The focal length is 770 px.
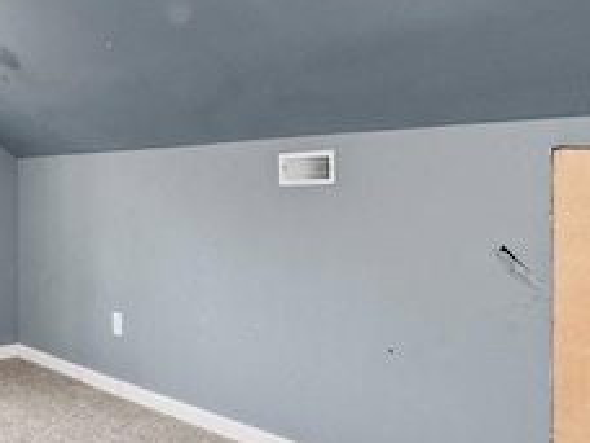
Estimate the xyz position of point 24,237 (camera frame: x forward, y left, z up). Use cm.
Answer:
(455, 168, -9)

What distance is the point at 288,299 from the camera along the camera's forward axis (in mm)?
3077

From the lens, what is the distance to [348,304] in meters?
2.87

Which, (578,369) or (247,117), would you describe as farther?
(247,117)

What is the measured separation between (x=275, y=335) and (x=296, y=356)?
0.43 feet

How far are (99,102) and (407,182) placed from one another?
59.5 inches

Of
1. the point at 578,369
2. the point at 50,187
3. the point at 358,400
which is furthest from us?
the point at 50,187

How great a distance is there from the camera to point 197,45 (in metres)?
2.67

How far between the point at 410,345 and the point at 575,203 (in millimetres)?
736

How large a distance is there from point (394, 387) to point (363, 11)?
50.9 inches

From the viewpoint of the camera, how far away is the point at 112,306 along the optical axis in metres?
3.93

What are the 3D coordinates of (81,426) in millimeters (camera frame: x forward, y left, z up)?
(3376, 977, -924)

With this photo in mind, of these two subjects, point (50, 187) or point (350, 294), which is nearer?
point (350, 294)

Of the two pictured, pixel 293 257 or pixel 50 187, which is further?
pixel 50 187

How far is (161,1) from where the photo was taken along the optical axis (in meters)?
2.52

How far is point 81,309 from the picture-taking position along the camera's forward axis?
4139 millimetres

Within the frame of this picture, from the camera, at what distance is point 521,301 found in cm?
241

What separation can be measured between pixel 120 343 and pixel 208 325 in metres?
0.72

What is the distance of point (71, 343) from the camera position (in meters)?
4.21

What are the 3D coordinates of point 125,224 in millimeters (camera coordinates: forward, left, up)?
(3814, 876, -12)

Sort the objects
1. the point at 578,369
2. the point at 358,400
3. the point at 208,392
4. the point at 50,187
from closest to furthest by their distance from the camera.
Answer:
the point at 578,369 → the point at 358,400 → the point at 208,392 → the point at 50,187

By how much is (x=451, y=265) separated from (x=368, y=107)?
59 centimetres

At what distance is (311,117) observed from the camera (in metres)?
2.84
